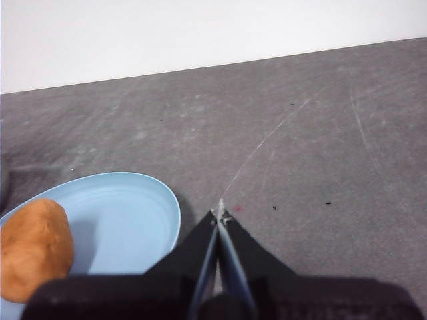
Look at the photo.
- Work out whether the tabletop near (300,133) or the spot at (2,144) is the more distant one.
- The farther one is the spot at (2,144).
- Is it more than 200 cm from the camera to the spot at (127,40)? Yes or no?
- No.
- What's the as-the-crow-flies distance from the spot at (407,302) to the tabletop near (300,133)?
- Looks like 37.7 cm.
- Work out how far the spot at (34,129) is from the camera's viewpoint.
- The spot at (34,129) sits about 57.1 cm away.
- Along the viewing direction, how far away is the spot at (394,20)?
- It's 67.0 cm away.
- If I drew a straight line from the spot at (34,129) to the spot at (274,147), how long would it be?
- About 45.9 cm, straight-line.
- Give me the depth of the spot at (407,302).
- Its depth is about 5.3 cm.
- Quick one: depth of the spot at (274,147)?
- The spot at (274,147) sits about 39.6 cm away.
